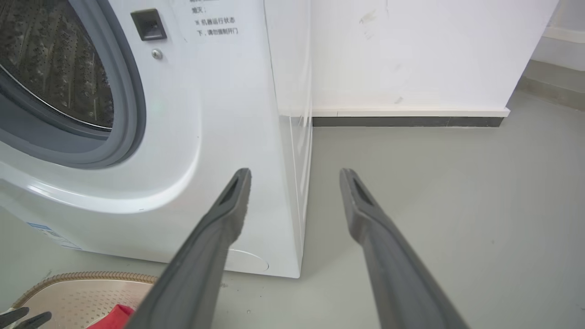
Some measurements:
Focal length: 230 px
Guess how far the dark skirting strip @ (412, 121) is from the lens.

84.1 centimeters.

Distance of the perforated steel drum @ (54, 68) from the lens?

48.1 centimeters.

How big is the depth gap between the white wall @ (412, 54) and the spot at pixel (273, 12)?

53.0 centimeters.

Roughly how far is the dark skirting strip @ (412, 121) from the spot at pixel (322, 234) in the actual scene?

57.7 centimeters.

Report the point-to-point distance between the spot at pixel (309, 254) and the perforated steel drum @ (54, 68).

72.3 centimeters.

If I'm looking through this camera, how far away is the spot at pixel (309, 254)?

52.2 centimeters.

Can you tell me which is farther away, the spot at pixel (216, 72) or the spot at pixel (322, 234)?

The spot at pixel (322, 234).

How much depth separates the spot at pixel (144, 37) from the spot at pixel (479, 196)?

41.3 centimeters.

